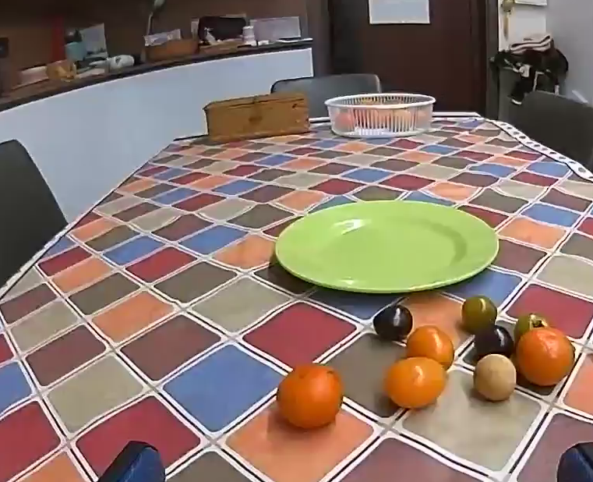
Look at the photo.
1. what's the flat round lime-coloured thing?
it's a plate.
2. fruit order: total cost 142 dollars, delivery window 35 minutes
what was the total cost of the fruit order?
the total cost was 142 dollars.
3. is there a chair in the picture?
yes, there is
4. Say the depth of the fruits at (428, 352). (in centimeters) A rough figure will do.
~29 centimetres
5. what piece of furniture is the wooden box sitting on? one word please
table
